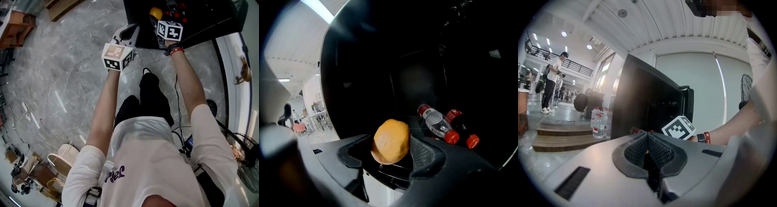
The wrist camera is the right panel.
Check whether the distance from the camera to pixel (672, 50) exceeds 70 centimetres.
Yes

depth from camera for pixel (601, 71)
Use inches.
175.6 inches

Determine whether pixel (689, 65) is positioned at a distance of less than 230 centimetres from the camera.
Yes

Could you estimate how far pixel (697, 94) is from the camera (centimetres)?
115.8 centimetres

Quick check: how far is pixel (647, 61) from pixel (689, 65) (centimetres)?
118.4 centimetres

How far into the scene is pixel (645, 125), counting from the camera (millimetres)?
571 millimetres

